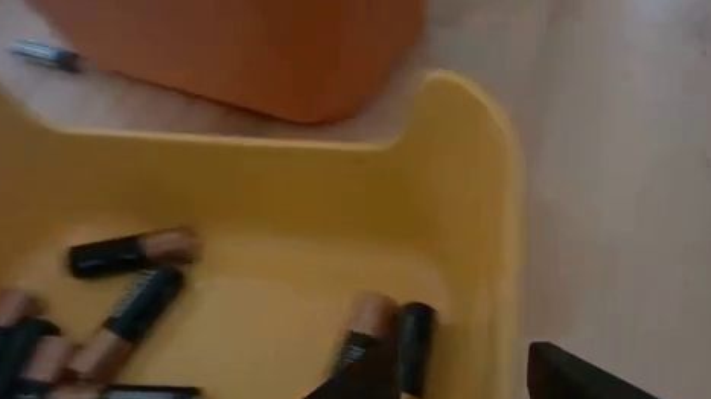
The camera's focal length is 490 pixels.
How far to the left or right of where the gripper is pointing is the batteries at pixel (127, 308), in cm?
Left by 11.4 cm.
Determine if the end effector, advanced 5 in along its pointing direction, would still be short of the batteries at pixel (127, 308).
No.
